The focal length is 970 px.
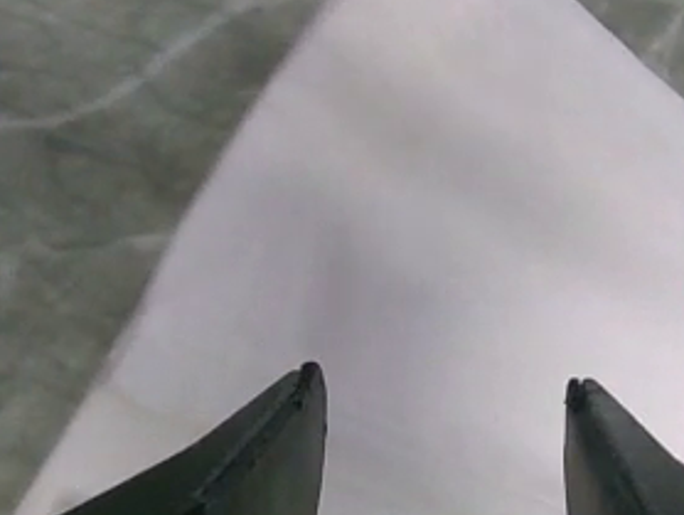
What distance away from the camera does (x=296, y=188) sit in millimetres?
216

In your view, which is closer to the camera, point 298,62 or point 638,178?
point 298,62

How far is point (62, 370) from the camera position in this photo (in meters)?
0.213

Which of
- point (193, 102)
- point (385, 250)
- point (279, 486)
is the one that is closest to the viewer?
point (279, 486)

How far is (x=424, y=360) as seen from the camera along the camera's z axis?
0.237m

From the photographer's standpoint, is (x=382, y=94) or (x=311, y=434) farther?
(x=382, y=94)

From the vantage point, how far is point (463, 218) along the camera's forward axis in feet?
0.752

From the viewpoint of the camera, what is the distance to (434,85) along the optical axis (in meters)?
0.219

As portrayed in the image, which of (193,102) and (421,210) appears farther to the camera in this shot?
(421,210)

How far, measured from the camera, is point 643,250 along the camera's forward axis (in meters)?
0.246

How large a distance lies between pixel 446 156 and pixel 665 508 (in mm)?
144

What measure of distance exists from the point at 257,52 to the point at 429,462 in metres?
0.110

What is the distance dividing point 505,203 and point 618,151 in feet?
0.109

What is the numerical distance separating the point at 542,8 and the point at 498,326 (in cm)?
7.8

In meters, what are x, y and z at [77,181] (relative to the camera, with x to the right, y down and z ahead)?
(-0.052, -0.015, 0.204)

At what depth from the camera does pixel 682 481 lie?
9.7cm

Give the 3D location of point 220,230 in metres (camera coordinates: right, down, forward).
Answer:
(-0.026, -0.006, 0.214)

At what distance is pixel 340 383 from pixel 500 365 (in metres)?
0.042

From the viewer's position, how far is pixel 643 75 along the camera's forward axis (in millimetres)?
232

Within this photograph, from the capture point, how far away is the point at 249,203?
215mm

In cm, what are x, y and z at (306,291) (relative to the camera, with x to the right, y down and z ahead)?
(-0.7, 0.8, 22.3)

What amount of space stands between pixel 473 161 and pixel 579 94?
0.103 feet

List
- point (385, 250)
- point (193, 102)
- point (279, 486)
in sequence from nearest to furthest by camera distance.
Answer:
point (279, 486), point (193, 102), point (385, 250)
